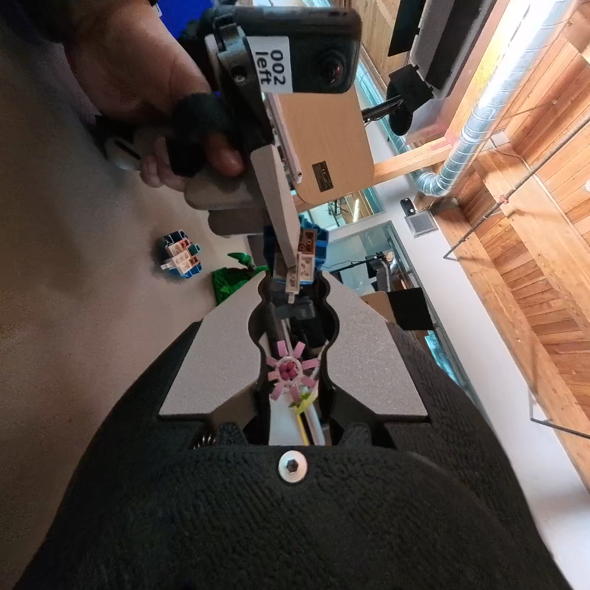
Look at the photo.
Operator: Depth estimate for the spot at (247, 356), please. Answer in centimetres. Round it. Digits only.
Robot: 8
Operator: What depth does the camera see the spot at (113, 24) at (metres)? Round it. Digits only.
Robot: 0.13
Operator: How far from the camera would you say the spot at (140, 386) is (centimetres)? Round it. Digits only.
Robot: 7
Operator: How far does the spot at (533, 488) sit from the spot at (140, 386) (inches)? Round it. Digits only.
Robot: 189
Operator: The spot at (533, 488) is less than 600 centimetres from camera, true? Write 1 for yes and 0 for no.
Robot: 1
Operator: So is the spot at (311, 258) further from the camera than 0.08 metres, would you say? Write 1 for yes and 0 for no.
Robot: 1
